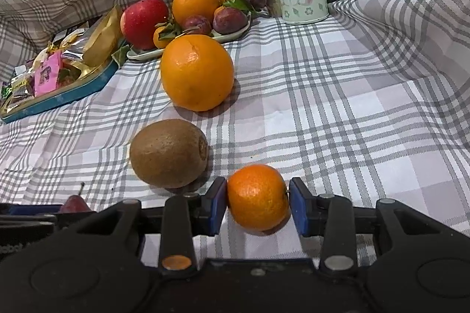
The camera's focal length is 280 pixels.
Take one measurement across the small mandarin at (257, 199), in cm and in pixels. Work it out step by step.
Real size ~ 3.5 cm
Opposite edges: (252, 164), (262, 232)
Size in pixels = sqrt((262 - 252)**2 + (232 - 164)**2) = 69 px
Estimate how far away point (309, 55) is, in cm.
29.3
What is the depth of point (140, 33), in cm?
35.8
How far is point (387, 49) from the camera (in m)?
0.257
